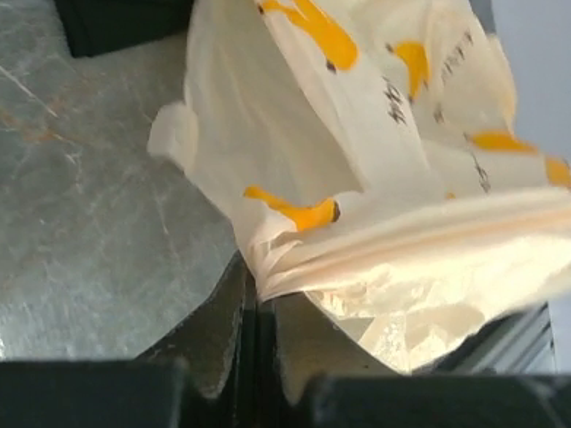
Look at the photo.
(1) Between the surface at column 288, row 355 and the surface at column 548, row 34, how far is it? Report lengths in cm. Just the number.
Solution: 77.1
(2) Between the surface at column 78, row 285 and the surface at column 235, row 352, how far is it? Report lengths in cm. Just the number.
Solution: 24.9
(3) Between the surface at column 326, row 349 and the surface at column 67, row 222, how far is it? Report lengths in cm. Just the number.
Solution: 25.2
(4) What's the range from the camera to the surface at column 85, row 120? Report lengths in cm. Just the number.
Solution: 31.4
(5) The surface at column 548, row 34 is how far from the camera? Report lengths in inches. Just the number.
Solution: 28.7
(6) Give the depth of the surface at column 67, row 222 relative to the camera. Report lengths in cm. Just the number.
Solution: 30.5
